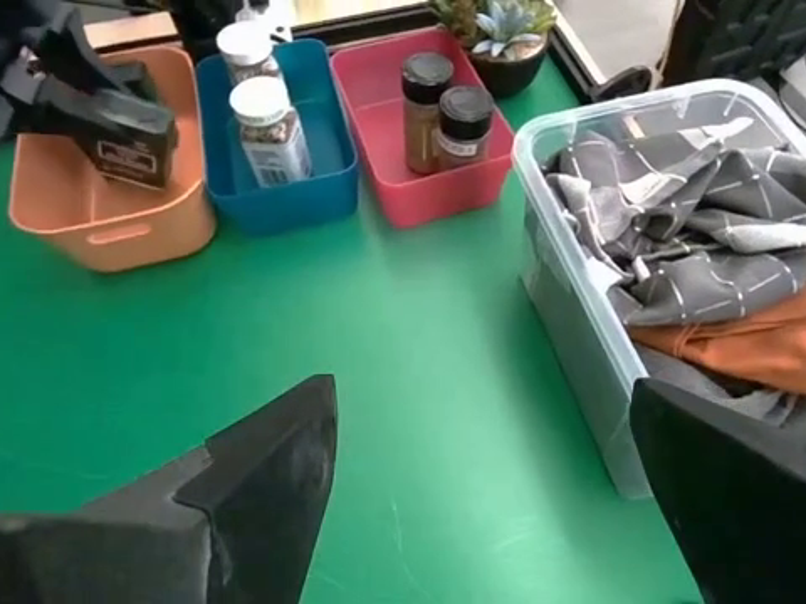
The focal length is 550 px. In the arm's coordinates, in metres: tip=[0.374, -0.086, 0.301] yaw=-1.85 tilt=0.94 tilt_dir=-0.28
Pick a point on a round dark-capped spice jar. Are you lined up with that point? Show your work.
Round dark-capped spice jar: pixel (460, 136)
Where the gripper would land if lowered straight down: (452, 583)
Error right in the picture: about 0.009 m
Error up in the picture: about 0.312 m
Picture right, in the arm's axes = (cos(yaw), sin(yaw)) = (cos(-1.85), sin(-1.85)) = (-0.276, -0.961)
Picture up, in the arm's axes = (-sin(yaw), cos(yaw)) = (0.961, -0.276)
Move = error right * picture right + error up * picture up = 0.009 * (-0.276, -0.961) + 0.312 * (0.961, -0.276) = (0.297, -0.095) m
New position = tip + move = (0.374, -0.086) + (0.297, -0.095) = (0.671, -0.181) m
Length of the move = sqrt(0.297^2 + (-0.095)^2) = 0.312 m
Lined up (within 0.02 m)? 0.312 >= 0.02, so no
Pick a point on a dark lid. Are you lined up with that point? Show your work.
Dark lid: pixel (427, 67)
Where the gripper would land if lowered straight down: (452, 583)
Error right in the picture: about -0.018 m
Error up in the picture: about 0.372 m
Picture right, in the arm's axes = (cos(yaw), sin(yaw)) = (cos(-1.85), sin(-1.85)) = (-0.276, -0.961)
Picture up, in the arm's axes = (-sin(yaw), cos(yaw)) = (0.961, -0.276)
Move = error right * picture right + error up * picture up = -0.018 * (-0.276, -0.961) + 0.372 * (0.961, -0.276) = (0.362, -0.085) m
New position = tip + move = (0.374, -0.086) + (0.362, -0.085) = (0.736, -0.171) m
Length of the move = sqrt(0.362^2 + (-0.085)^2) = 0.372 m
Lined up (within 0.02 m)? 0.372 >= 0.02, so no
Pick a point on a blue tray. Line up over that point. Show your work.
Blue tray: pixel (271, 210)
Where the gripper would land if lowered straight down: (452, 583)
Error right in the picture: about -0.154 m
Error up in the picture: about 0.284 m
Picture right, in the arm's axes = (cos(yaw), sin(yaw)) = (cos(-1.85), sin(-1.85)) = (-0.276, -0.961)
Picture up, in the arm's axes = (-sin(yaw), cos(yaw)) = (0.961, -0.276)
Move = error right * picture right + error up * picture up = -0.154 * (-0.276, -0.961) + 0.284 * (0.961, -0.276) = (0.315, 0.070) m
New position = tip + move = (0.374, -0.086) + (0.315, 0.070) = (0.689, -0.016) m
Length of the move = sqrt(0.315^2 + 0.070^2) = 0.323 m
Lined up already (within 0.02 m)? 0.323 >= 0.02, so no
